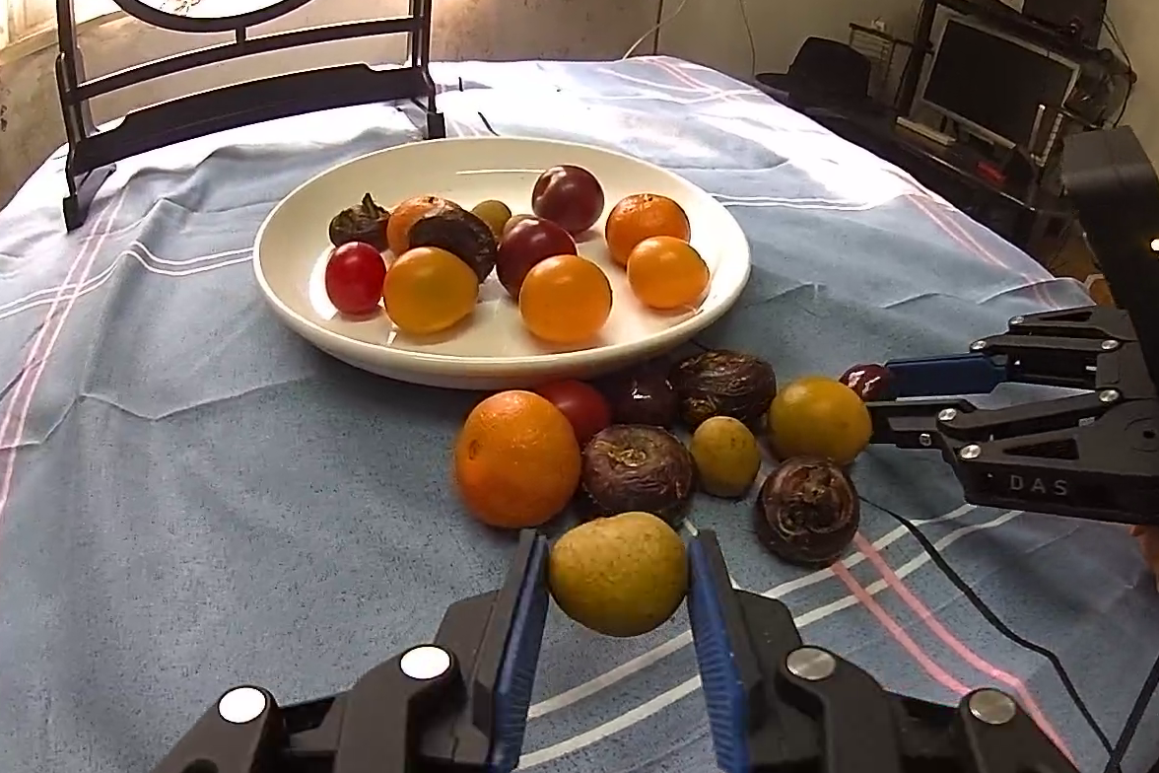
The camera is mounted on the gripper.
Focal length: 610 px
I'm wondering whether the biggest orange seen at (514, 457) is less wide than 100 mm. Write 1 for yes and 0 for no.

1

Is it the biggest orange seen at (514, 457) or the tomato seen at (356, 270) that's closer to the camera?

biggest orange

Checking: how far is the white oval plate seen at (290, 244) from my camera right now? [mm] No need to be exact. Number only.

280

